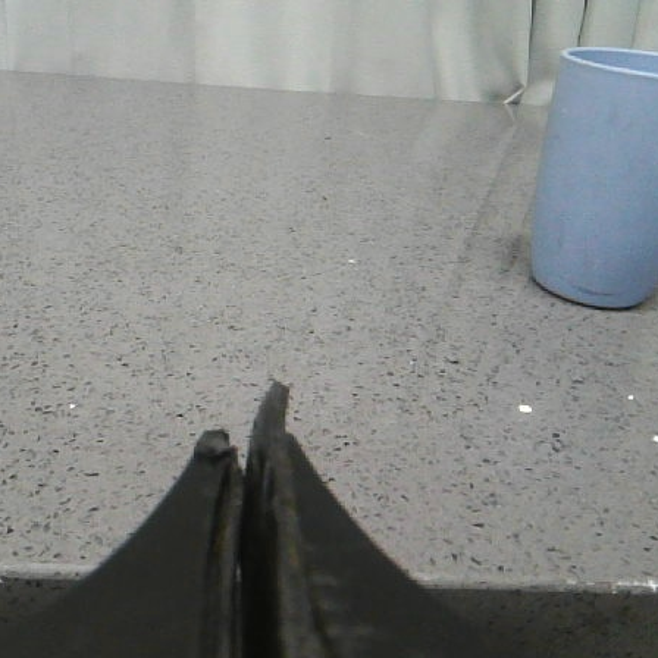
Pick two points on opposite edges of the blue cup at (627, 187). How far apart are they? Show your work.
Actual size ~ 12.2 cm
Edge pixels: (606, 308), (651, 54)
Size in pixels = sqrt((651 - 606)**2 + (308 - 54)**2) = 258 px
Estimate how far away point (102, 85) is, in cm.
71.7
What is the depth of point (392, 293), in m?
0.343
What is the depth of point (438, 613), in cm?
7.0
